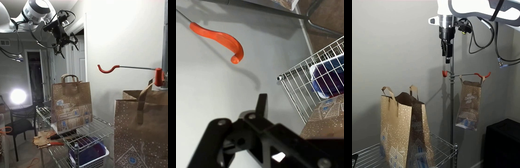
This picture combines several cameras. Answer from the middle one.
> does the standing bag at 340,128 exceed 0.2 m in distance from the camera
Yes
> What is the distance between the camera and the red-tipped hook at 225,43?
About 0.336 m
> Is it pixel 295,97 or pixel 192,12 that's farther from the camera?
Pixel 295,97
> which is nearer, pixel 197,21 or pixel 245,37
Pixel 197,21
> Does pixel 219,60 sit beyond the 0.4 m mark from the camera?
Yes
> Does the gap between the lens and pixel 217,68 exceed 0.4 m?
Yes
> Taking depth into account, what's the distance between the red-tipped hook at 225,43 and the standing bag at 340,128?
About 0.367 m
